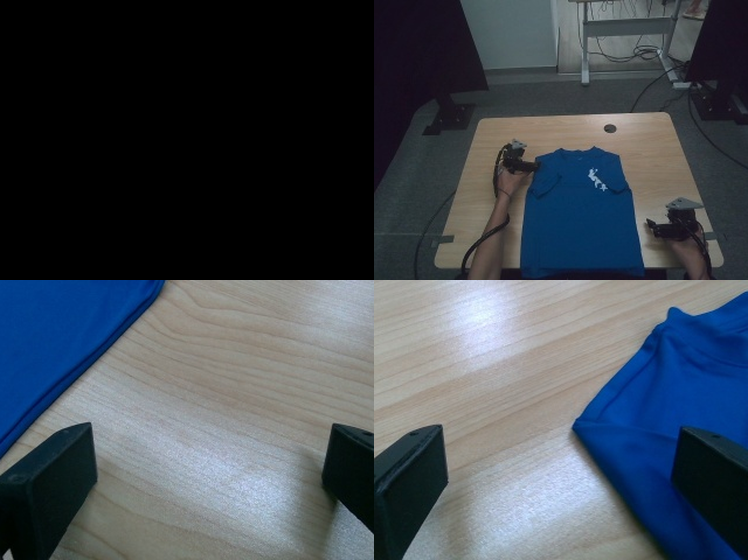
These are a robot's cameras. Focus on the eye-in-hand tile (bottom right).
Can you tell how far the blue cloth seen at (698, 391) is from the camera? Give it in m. 0.140 meters
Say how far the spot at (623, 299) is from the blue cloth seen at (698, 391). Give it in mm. 88 millimeters
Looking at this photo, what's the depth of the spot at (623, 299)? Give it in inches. 7.2 inches
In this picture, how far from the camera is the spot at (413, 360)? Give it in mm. 138 millimeters
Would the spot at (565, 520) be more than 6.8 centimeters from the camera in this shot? yep
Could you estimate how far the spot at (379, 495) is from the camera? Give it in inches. 2.1 inches
